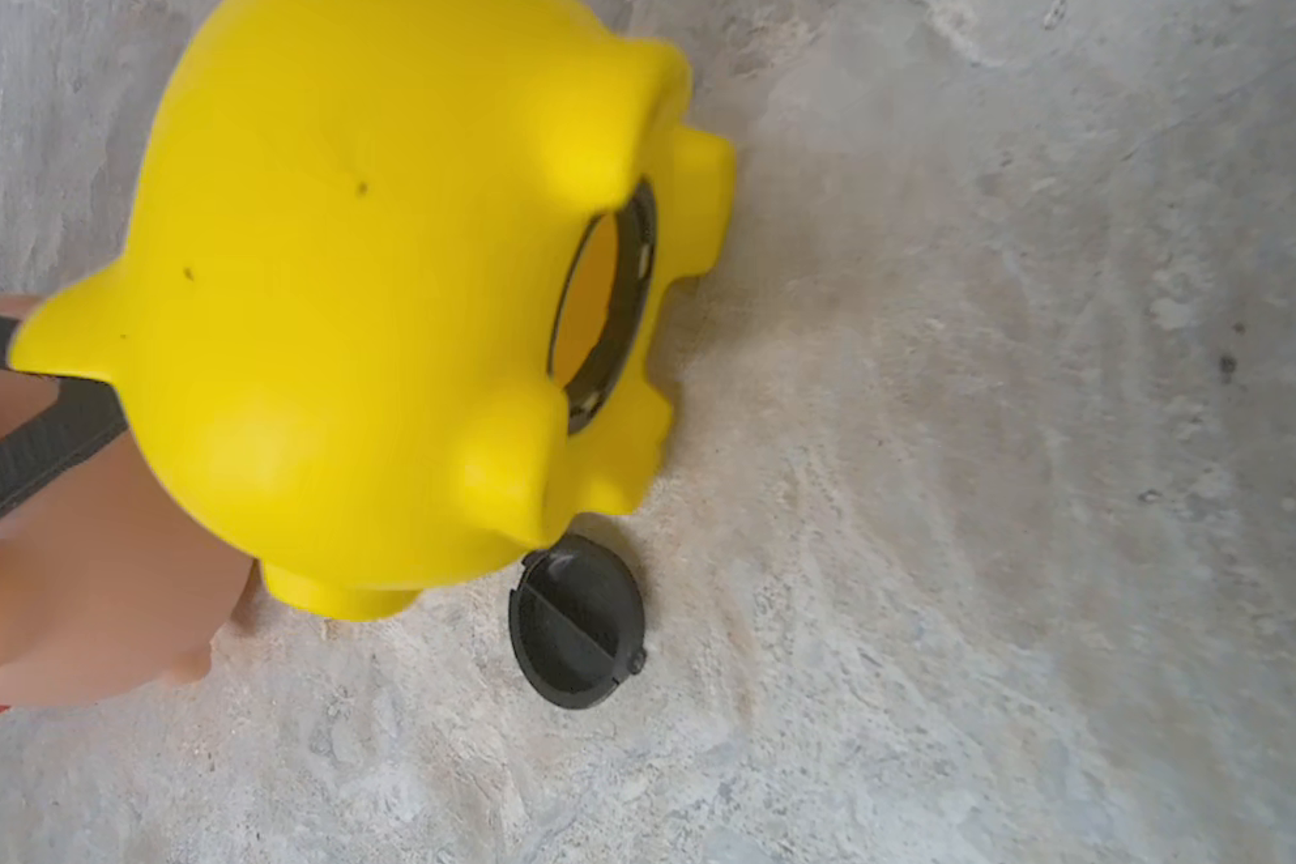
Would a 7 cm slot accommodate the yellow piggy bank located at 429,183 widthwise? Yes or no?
no
